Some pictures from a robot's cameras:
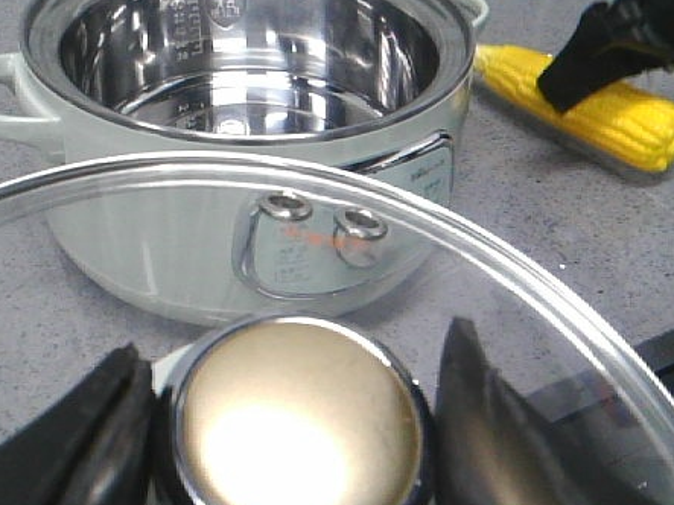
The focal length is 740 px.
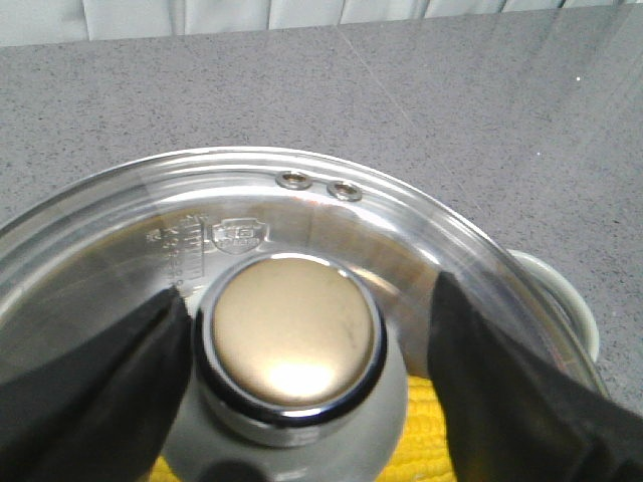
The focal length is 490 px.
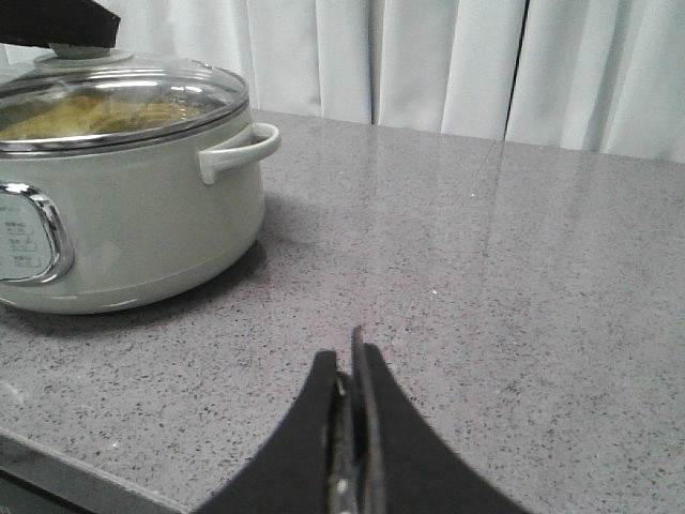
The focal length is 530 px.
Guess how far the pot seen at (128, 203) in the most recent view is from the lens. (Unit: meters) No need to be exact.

0.34 meters.

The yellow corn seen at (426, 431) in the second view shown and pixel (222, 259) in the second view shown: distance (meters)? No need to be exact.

0.12 meters.

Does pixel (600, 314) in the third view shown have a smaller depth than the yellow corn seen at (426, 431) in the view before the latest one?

No.

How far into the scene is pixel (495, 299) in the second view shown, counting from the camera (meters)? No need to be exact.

0.21 meters.

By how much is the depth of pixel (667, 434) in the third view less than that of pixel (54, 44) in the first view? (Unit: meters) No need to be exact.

0.07 meters.

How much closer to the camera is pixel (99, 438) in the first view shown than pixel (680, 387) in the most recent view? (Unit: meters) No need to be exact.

0.25 meters.

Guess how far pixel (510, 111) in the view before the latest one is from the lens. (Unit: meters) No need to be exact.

0.55 meters.

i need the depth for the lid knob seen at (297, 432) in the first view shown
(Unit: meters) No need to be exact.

0.11 meters.

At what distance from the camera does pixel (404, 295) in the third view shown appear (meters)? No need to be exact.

0.42 meters.

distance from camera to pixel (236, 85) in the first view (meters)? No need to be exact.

0.51 meters.

